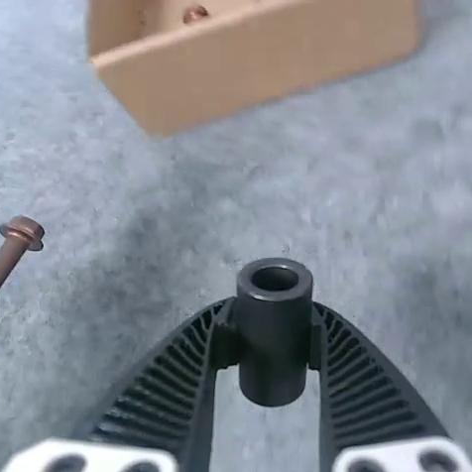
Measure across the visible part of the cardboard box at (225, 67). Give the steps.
Physical size ~ 16.3 cm
Edges: (94, 67), (372, 67)
Apparent size = 372 - 94 = 278 px
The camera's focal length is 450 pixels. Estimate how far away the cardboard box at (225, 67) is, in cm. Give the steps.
Depth = focal length * physical size / apparent size = 450 * 16.3 / 278 = 26.4 cm
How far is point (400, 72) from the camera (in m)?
0.282
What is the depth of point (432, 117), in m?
0.262
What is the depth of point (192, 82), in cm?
26.9
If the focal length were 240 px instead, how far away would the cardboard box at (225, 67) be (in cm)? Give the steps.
Depth = focal length * physical size / apparent size = 240 * 16.3 / 278 = 14.1 cm
